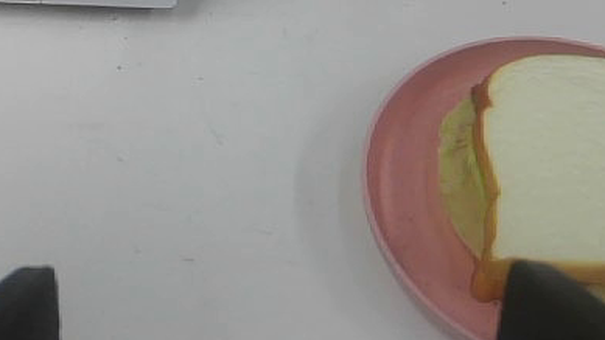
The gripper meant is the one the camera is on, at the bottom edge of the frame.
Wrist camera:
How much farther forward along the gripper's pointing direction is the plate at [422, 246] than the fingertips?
25.9 centimetres
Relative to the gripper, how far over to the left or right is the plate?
Right: 8.2 centimetres
